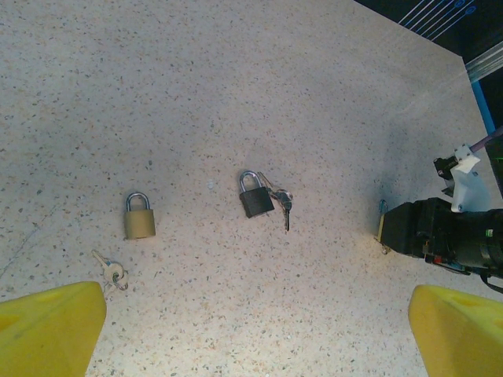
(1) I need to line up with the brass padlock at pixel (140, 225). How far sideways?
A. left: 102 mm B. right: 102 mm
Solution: A.
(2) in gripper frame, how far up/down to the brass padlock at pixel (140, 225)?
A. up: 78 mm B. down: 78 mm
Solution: B.
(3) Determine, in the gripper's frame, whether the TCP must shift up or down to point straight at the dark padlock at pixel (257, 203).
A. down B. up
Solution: A.
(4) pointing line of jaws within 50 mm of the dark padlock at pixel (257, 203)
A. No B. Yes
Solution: A.
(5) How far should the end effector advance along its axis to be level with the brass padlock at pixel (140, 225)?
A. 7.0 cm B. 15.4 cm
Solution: B.
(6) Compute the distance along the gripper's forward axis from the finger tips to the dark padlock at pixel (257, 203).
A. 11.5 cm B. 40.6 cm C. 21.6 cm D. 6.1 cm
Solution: C.
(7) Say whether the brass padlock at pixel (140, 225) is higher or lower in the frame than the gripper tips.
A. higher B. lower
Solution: A.
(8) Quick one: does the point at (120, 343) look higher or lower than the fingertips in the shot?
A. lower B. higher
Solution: A.
